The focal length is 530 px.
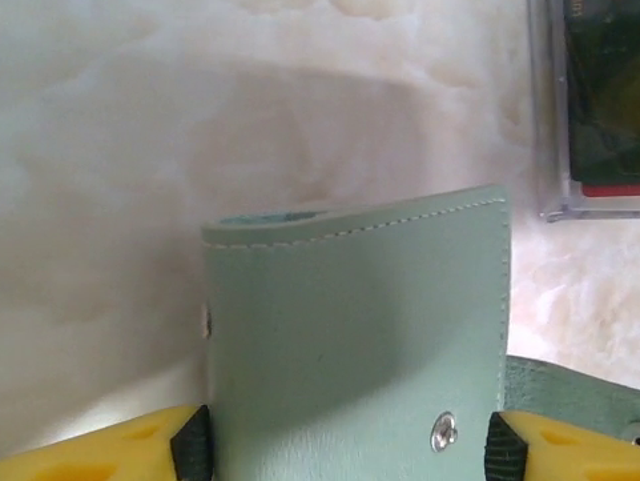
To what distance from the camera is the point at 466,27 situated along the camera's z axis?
0.494ft

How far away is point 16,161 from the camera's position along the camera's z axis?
8.7cm

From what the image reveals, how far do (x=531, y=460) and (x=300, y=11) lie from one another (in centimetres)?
9.8

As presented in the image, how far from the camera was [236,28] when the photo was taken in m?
0.107

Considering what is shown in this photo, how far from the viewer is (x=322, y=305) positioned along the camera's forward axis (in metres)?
0.088

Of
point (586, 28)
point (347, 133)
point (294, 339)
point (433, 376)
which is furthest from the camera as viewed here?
point (586, 28)

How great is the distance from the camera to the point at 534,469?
0.232 ft

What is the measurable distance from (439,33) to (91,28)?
0.303 feet

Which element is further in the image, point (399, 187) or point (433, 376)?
point (399, 187)

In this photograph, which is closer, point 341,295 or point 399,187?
point 341,295

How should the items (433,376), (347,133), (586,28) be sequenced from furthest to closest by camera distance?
1. (586,28)
2. (347,133)
3. (433,376)

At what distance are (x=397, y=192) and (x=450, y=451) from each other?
67 millimetres

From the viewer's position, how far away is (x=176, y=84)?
0.332 feet

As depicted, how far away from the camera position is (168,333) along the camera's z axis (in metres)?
0.109

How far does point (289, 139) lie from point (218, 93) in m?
0.019

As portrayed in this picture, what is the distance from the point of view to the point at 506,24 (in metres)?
0.162

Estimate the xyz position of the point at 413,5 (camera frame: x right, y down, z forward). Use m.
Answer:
(0.025, -0.061, 0.136)

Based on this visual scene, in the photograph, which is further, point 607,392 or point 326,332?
point 607,392

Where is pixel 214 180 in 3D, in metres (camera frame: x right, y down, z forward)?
(-0.022, -0.012, 0.110)

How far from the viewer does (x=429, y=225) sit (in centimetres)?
10.2

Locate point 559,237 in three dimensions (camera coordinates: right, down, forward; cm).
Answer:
(9.8, -0.1, 20.8)

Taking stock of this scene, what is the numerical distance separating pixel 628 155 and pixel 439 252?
0.361 ft
